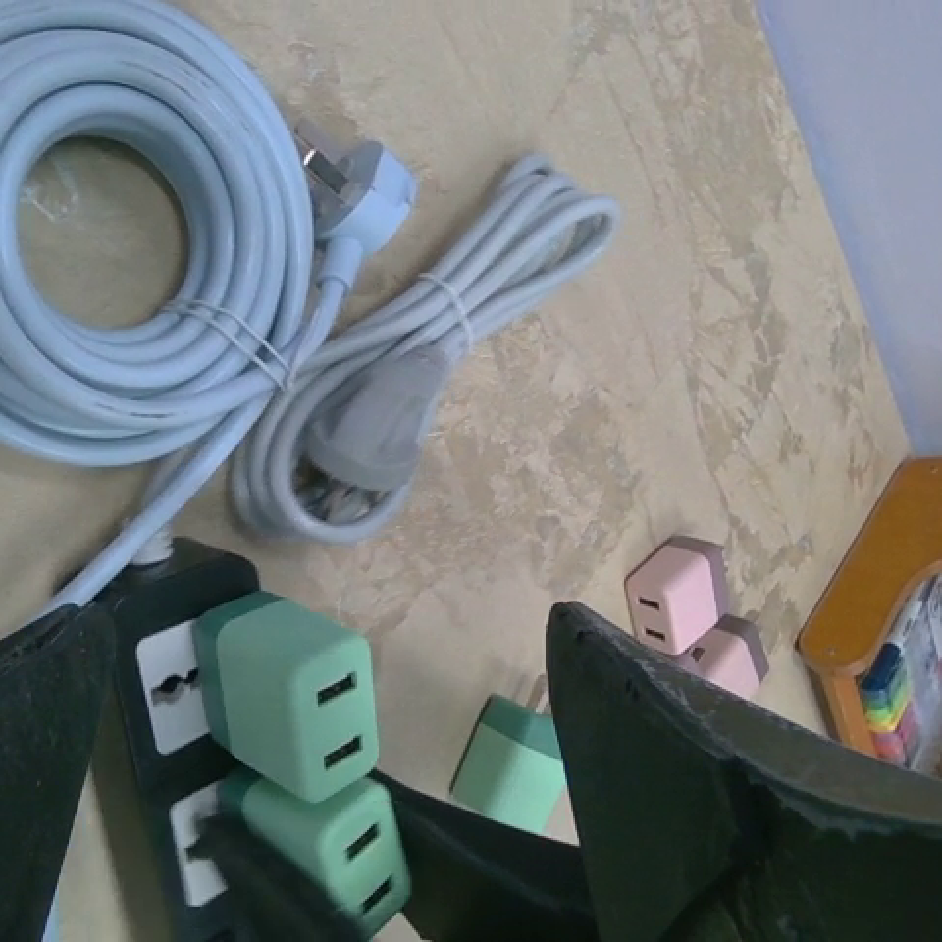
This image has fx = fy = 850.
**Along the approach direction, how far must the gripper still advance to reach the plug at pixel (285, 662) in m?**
0.022 metres.

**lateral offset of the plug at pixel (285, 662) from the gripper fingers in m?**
0.012 metres to the left.

